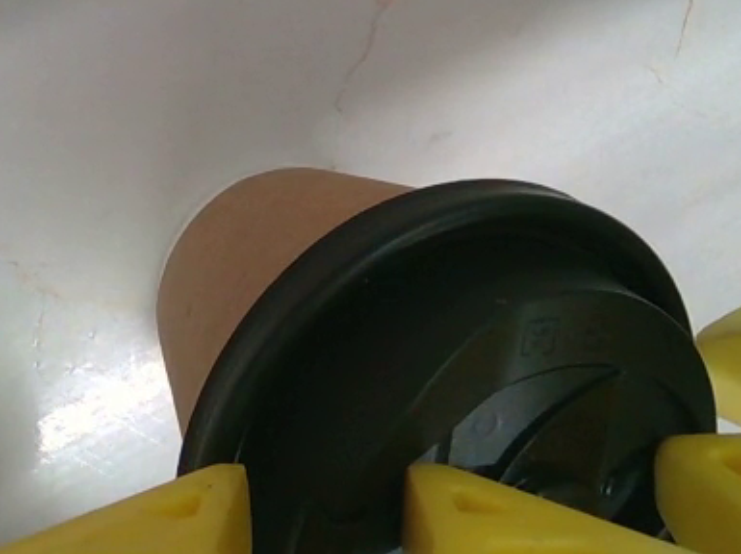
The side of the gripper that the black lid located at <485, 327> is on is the right.
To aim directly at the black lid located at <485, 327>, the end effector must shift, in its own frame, up.
